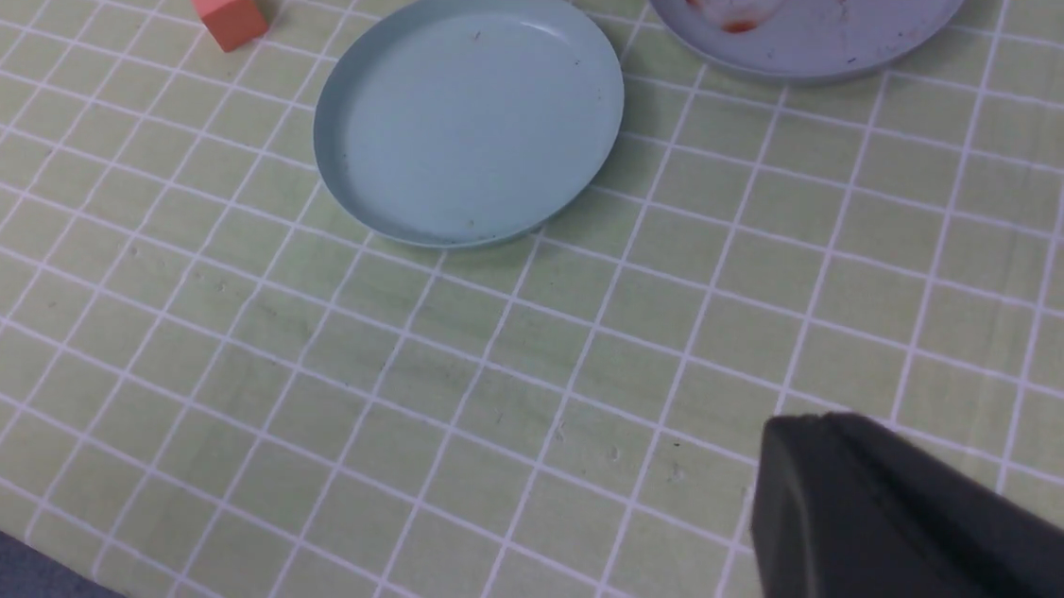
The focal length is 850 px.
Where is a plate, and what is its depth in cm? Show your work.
Location: (465, 124)
Opposite edges: (315, 117), (621, 117)
Span in pixels = 621 - 315 = 306 px
Physical span ~ 18.7 cm
Distance from the camera = focal length * physical span / span in pixels = 850 * 18.7 / 306 = 51.9 cm
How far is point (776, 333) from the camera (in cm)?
42.6
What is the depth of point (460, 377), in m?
0.453
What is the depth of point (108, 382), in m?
0.502
